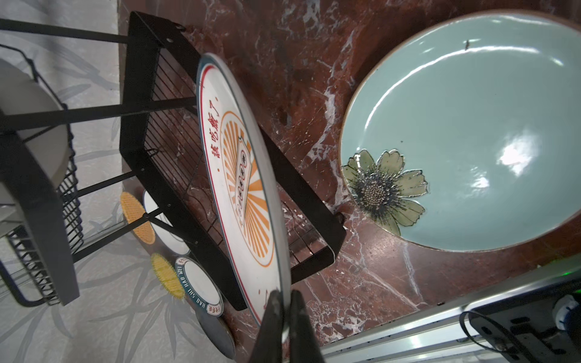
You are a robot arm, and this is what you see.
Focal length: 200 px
closest between the white sunburst plate at <242, 176> and the surface at <109, 279>: white sunburst plate at <242, 176>
the surface at <486, 176> depth from viewpoint (m): 0.194
depth to the surface at <200, 18> (m): 0.304
